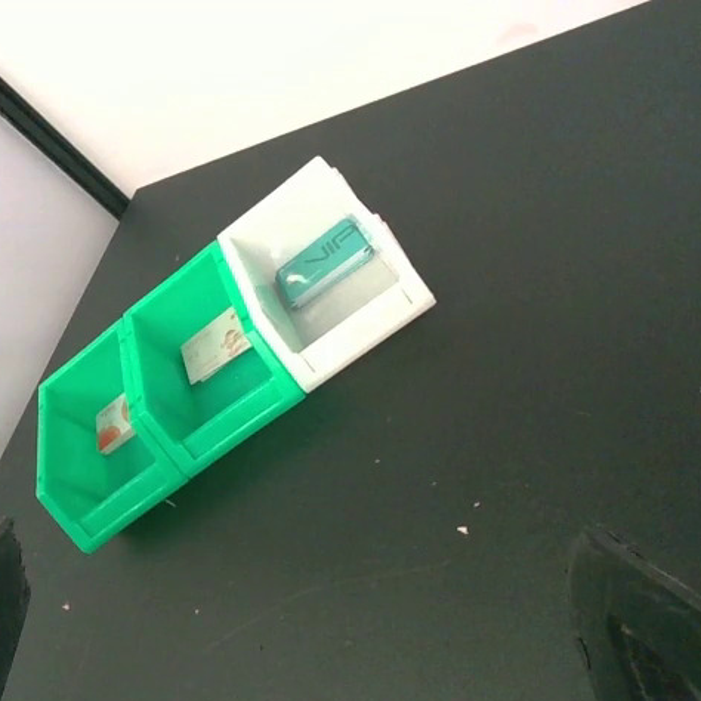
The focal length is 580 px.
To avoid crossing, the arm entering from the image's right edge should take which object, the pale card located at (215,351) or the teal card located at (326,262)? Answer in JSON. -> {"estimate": "the teal card"}
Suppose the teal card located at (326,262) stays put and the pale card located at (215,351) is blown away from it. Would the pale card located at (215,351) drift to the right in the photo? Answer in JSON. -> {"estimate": "no"}
